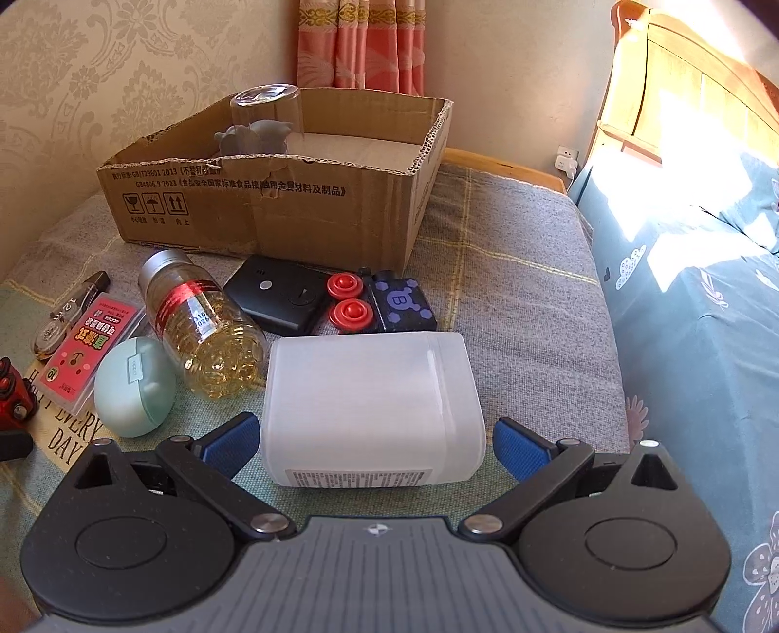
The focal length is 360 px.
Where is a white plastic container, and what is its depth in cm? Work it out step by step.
Location: (361, 409)
Edges: (263, 415), (479, 406)
Size in pixels = sqrt((479 - 263)**2 + (415 - 406)**2) = 216 px
Physical size ~ 8.2 cm
Distance = focal length * physical size / size in pixels = 360 * 8.2 / 216 = 13.7 cm
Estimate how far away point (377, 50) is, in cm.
75.2
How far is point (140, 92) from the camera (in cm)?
34.1
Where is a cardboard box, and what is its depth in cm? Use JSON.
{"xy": [325, 210], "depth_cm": 19.7}
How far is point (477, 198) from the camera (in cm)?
32.2
